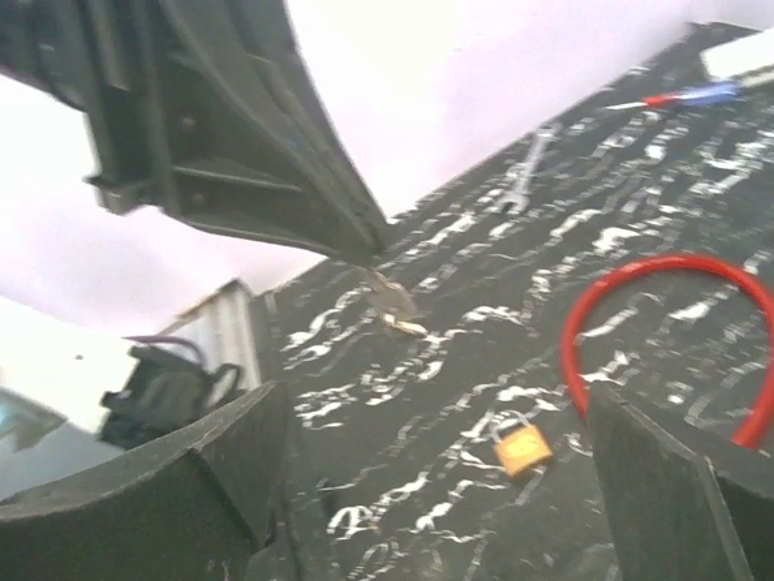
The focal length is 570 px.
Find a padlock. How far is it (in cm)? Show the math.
Pixel: (524, 450)
Endpoints: (498, 455), (541, 433)
Size in pixels = √((541 − 498)² + (455 − 433)²) = 48 px
Physical size ≈ 3.6 cm
Distance = focal length × physical size / size in pixels = 570 × 3.6 / 48 = 42.8 cm
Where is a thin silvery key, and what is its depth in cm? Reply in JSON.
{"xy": [512, 202], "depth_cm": 65.5}
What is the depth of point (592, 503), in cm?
38.8
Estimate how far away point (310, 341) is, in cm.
63.5
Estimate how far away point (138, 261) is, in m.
0.72
